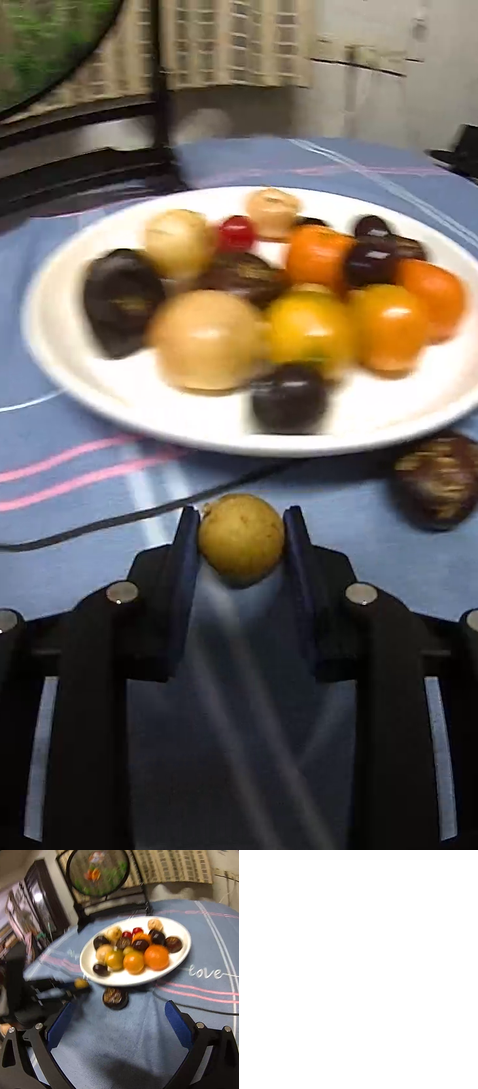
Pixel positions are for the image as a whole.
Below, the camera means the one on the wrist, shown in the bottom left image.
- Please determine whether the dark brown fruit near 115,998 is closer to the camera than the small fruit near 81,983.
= Yes.
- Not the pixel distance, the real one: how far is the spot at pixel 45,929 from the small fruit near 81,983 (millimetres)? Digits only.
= 1892
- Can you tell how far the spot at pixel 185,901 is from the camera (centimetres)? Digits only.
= 39.8
